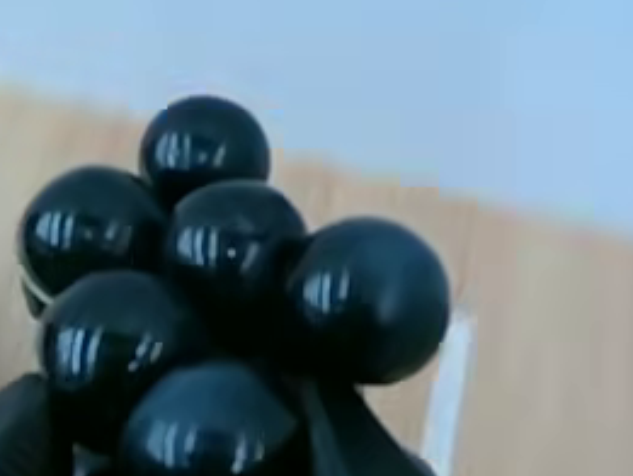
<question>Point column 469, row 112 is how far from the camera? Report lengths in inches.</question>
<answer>14in.</answer>
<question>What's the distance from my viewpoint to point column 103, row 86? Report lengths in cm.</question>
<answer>41cm.</answer>
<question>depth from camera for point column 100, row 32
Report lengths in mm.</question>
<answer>371mm.</answer>
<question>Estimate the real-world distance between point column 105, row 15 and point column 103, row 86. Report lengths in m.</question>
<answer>0.06m.</answer>
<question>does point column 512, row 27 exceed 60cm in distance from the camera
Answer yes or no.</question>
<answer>No.</answer>
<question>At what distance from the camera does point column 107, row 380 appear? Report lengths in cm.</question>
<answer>11cm.</answer>
